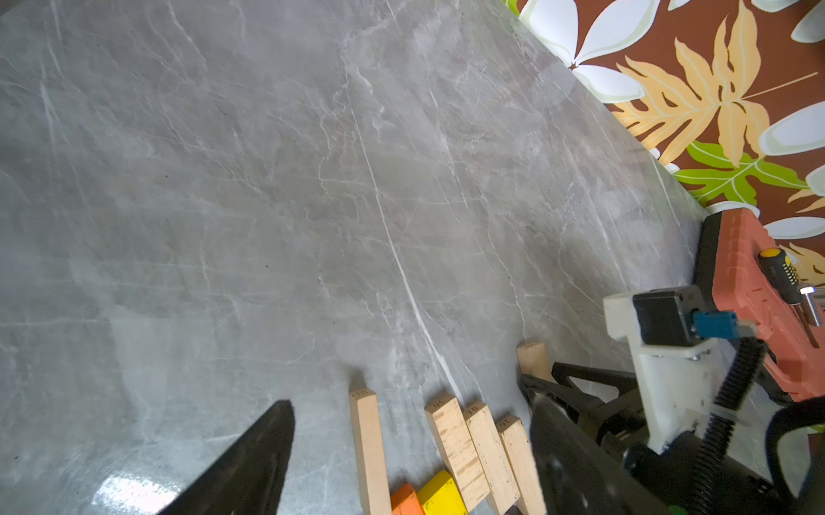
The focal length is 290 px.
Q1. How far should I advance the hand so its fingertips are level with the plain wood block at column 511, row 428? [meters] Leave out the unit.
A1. 0.099

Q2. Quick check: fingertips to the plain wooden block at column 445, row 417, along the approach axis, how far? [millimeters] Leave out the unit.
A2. 88

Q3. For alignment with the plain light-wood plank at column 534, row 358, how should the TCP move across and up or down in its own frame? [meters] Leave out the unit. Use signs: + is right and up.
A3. +0.123, -0.128

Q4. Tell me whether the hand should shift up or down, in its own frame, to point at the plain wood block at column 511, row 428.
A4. down

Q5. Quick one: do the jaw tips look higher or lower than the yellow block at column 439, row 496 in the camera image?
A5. higher

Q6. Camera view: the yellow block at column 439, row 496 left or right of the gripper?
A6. right

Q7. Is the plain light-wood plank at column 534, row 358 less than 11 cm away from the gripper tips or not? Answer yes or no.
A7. no

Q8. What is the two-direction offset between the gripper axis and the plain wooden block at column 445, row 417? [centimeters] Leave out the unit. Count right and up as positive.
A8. +2.8, -12.4

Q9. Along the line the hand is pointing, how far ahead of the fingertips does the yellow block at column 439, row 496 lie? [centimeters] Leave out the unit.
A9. 5.3

